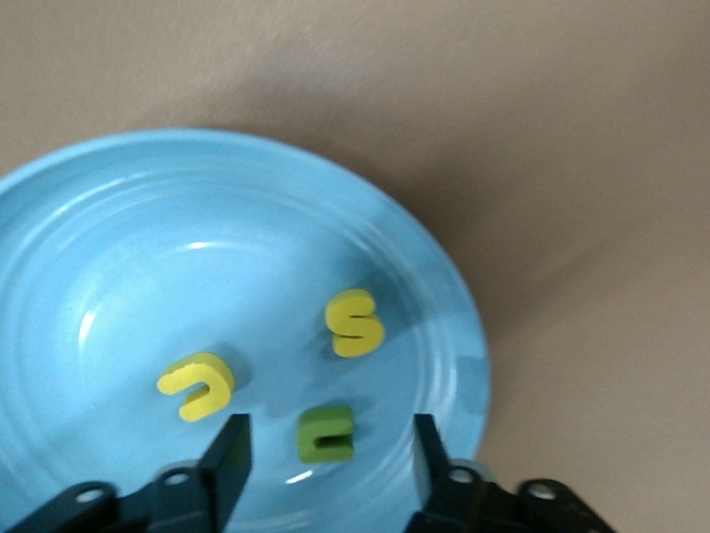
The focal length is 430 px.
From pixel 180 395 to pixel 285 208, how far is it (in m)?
0.085

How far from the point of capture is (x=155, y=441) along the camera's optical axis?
6.70 inches

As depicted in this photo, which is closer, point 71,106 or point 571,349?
point 71,106

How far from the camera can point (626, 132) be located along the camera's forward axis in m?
0.152

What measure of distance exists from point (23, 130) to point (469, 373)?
17.0 cm

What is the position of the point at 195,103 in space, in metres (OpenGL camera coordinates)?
(-0.052, 0.053, -0.136)

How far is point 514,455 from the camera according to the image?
0.645 ft

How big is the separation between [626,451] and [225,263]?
0.660 ft

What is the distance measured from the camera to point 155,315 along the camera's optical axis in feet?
0.505

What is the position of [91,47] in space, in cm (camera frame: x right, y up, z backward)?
(-8.0, 6.7, -12.8)

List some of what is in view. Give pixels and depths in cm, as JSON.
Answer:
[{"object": "blue plate", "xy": [100, 222], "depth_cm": 13.8}]

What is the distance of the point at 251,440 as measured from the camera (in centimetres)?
15.8

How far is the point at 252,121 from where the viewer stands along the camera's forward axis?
5.49 inches

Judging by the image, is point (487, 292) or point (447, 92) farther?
point (487, 292)

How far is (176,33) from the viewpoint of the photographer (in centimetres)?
12.9

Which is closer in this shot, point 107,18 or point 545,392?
point 107,18

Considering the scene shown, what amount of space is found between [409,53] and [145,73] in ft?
0.272

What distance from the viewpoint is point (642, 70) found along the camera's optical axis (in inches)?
5.72
